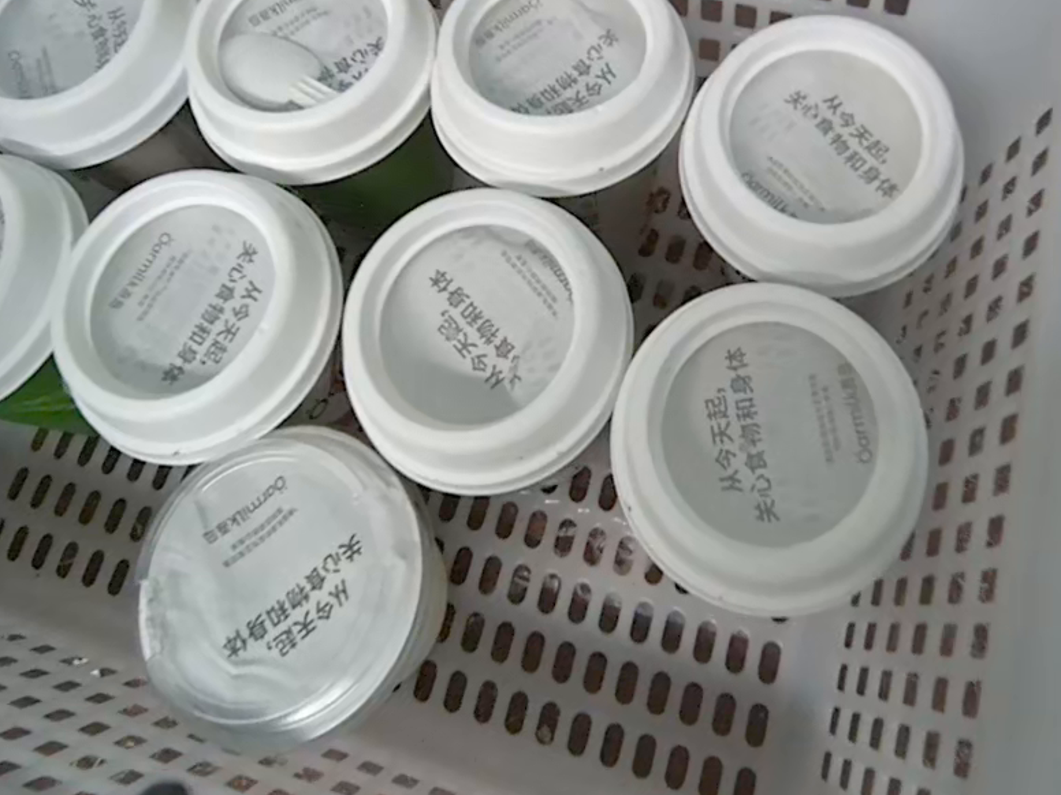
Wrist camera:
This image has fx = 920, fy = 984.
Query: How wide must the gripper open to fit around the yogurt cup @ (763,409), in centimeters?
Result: 6.9cm
